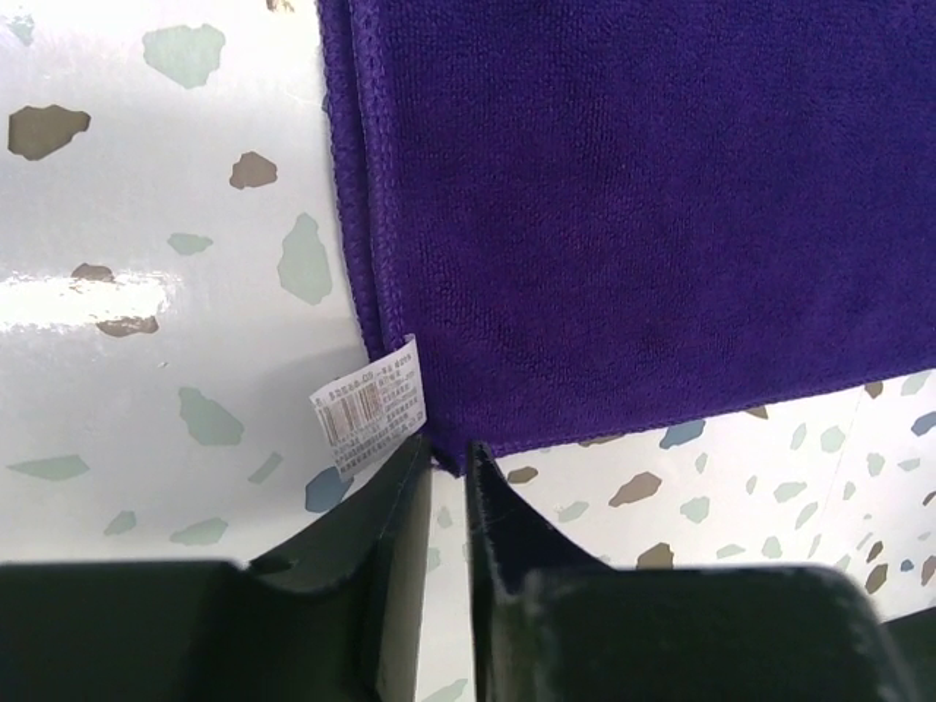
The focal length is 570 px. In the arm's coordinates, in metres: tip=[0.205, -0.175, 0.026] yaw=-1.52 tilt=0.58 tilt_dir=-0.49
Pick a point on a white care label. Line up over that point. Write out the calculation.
White care label: pixel (372, 408)
Where the gripper would land: (434, 430)
Error right in the image ≈ -0.017 m
Error up in the image ≈ 0.013 m
Image right, in the arm's axes = (cos(yaw), sin(yaw)) = (cos(-1.52), sin(-1.52)) = (0.051, -0.999)
Image up, in the arm's axes = (-sin(yaw), cos(yaw)) = (0.999, 0.051)
Move = error right · image right + error up · image up = -0.017 · (0.051, -0.999) + 0.013 · (0.999, 0.051) = (0.012, 0.018) m
Target = tip + move = (0.205, -0.175) + (0.012, 0.018) = (0.217, -0.157) m
Length of the move = √(0.012² + 0.018²) = 0.022 m
Lined up before the move (within 0.02 m)? 0.022 ≥ 0.02, so no
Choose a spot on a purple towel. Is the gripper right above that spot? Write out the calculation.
Purple towel: pixel (632, 215)
Where the gripper would land: (434, 430)
Error right in the image ≈ 0.056 m
Error up in the image ≈ 0.057 m
Image right, in the arm's axes = (cos(yaw), sin(yaw)) = (cos(-1.52), sin(-1.52)) = (0.051, -0.999)
Image up, in the arm's axes = (-sin(yaw), cos(yaw)) = (0.999, 0.051)
Move = error right · image right + error up · image up = 0.056 · (0.051, -0.999) + 0.057 · (0.999, 0.051) = (0.060, -0.053) m
Target = tip + move = (0.205, -0.175) + (0.060, -0.053) = (0.265, -0.228) m
Length of the move = √(0.060² + (-0.053)²) = 0.080 m
Lined up (within 0.02 m)? 0.080 ≥ 0.02, so no
